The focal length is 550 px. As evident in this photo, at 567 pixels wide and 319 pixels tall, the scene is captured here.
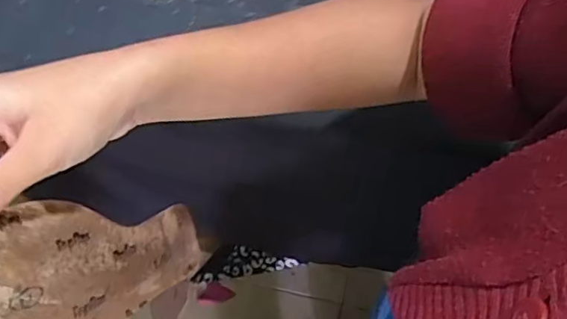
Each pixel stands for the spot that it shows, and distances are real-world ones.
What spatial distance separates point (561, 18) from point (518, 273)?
121 millimetres

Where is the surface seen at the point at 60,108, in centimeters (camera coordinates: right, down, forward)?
(-10.3, -2.3, 25.1)

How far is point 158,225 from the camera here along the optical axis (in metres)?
0.400

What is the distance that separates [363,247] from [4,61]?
645 mm

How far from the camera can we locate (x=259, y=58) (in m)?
0.306

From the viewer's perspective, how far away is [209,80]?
0.295 m

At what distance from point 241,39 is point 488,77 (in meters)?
0.134

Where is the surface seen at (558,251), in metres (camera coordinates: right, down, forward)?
(0.112, 0.039, 0.236)

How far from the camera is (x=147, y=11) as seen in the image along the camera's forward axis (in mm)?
500

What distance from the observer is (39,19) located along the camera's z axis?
495 millimetres

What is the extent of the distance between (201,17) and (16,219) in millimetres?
284

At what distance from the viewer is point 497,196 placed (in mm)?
289

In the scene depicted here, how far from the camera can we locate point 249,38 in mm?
311

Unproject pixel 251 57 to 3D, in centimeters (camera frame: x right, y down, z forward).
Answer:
(-1.9, -5.3, 30.3)

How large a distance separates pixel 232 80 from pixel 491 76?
138 millimetres

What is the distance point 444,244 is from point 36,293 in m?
0.223

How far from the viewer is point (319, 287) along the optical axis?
1294 millimetres

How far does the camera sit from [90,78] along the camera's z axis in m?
0.261

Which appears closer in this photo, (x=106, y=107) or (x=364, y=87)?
(x=106, y=107)
